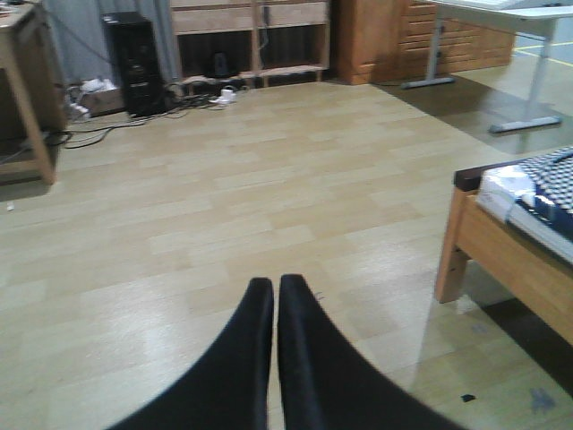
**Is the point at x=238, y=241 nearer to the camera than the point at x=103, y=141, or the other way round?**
The point at x=238, y=241.

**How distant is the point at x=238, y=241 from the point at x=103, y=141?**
Approximately 1.36 m.

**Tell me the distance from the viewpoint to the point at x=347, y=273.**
Approximately 1.50 m.

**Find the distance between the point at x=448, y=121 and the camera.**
Approximately 2.73 m.

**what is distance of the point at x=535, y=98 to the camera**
Approximately 2.53 m.

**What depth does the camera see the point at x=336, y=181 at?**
Approximately 2.09 m.

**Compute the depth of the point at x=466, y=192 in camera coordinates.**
Approximately 1.17 m.

